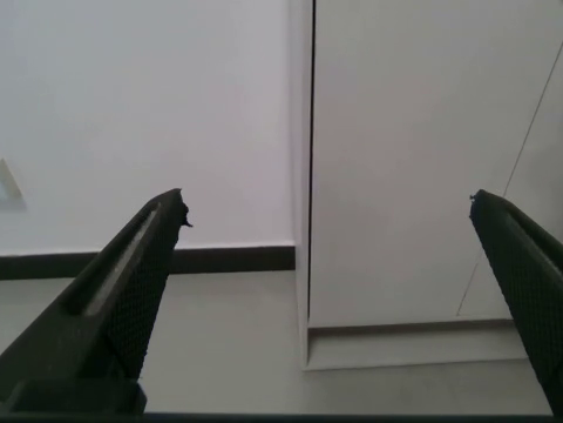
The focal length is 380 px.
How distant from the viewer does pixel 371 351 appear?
58.0cm

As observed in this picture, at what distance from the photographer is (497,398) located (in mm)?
532

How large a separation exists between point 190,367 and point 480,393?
433mm

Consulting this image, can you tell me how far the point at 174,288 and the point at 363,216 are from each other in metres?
0.427

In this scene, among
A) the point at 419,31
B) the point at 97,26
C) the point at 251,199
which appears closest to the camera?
the point at 419,31

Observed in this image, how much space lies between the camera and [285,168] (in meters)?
0.609

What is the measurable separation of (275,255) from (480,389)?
15.24 inches

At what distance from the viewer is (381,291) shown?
469mm

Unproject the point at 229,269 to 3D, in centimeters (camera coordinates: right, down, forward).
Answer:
(-9.7, 10.7, 70.7)

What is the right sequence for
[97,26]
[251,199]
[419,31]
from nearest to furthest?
1. [419,31]
2. [97,26]
3. [251,199]

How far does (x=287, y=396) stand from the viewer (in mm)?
544

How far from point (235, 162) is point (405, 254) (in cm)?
29.9

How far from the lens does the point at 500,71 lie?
0.314m

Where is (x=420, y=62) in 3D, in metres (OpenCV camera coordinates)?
(0.113, -0.121, 0.306)

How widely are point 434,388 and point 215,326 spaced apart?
353 millimetres

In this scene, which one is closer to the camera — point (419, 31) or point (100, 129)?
point (419, 31)

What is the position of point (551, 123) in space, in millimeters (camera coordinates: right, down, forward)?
(252, -82, 344)

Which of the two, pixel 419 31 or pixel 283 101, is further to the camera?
pixel 283 101

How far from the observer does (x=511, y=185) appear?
0.382 metres

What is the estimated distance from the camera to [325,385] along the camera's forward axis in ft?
1.817

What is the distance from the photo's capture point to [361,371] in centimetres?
56.9

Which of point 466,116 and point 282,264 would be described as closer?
point 466,116

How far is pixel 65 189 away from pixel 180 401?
1.217 feet
